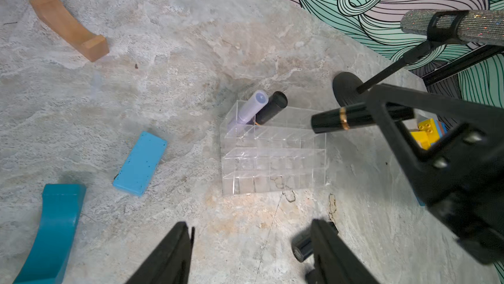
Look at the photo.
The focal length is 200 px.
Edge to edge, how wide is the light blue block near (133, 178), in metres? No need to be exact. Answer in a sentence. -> I'd estimate 0.03 metres.
